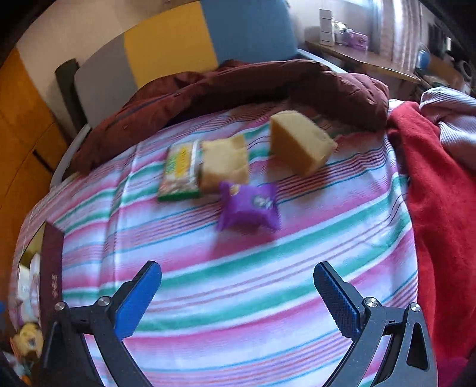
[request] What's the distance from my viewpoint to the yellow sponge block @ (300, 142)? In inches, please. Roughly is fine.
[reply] 7 in
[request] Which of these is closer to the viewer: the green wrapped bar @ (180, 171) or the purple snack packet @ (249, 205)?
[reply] the purple snack packet
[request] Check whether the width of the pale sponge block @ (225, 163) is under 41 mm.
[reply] nope
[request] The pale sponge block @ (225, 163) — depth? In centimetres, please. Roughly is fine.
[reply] 21 cm
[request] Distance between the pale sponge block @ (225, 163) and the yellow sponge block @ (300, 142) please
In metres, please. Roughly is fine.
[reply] 0.09 m
